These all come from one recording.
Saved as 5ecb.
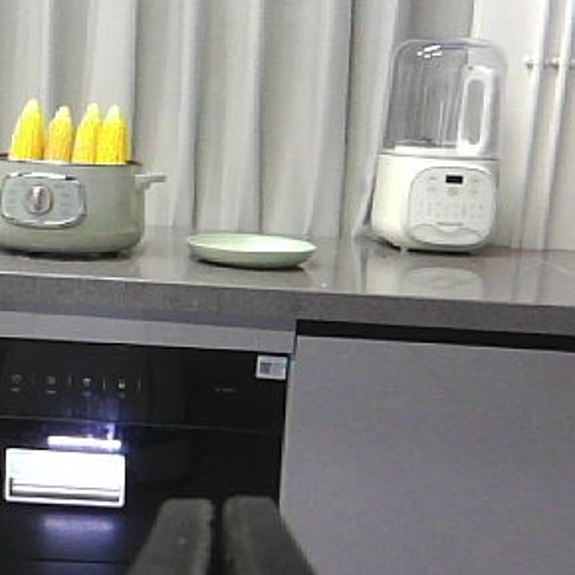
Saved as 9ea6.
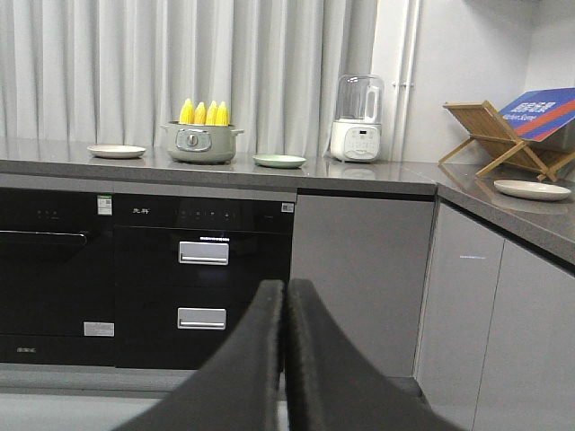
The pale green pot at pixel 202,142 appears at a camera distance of 1.51 metres.
